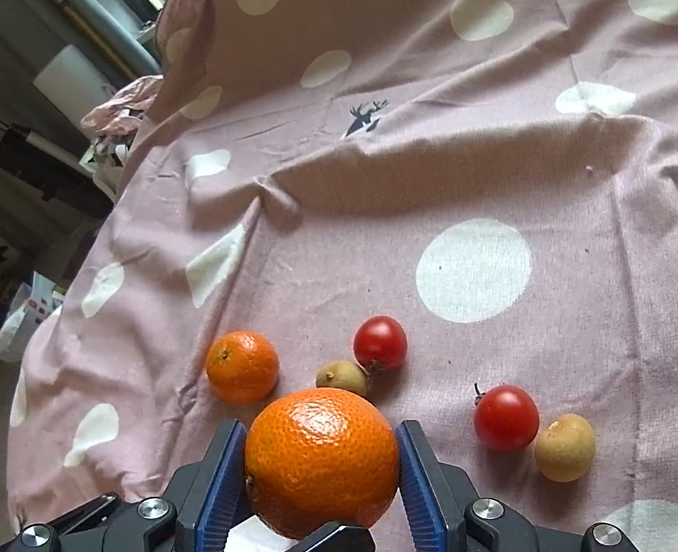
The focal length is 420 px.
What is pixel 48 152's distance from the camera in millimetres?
1072

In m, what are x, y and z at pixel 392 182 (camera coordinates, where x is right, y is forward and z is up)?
(0.037, 0.279, 0.065)

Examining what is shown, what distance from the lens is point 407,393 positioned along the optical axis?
20.4cm

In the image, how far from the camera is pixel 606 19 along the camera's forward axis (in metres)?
0.285

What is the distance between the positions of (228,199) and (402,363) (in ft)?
0.668

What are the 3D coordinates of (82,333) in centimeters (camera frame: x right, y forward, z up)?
(-27.5, 38.2, -5.5)

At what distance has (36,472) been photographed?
29.3cm

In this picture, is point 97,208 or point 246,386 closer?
point 246,386

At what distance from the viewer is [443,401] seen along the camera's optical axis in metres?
0.192

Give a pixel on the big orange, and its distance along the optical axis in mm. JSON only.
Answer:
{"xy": [323, 462], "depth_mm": 92}

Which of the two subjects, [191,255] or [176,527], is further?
[191,255]

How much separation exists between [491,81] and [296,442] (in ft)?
1.063

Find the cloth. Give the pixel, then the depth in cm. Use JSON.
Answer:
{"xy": [527, 132], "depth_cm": 23.1}

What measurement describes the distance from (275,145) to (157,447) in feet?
1.014

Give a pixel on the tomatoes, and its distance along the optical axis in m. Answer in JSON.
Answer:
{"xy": [505, 418], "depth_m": 0.152}

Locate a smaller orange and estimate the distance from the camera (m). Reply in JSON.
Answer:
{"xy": [242, 368], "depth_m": 0.221}

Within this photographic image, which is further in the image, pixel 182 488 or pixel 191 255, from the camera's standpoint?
pixel 191 255

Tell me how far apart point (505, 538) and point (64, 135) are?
153.9cm

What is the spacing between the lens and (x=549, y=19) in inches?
12.24

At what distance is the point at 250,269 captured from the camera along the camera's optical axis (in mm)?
290

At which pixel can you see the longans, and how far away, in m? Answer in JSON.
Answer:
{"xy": [565, 447], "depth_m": 0.134}

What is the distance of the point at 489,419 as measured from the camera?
0.514 ft
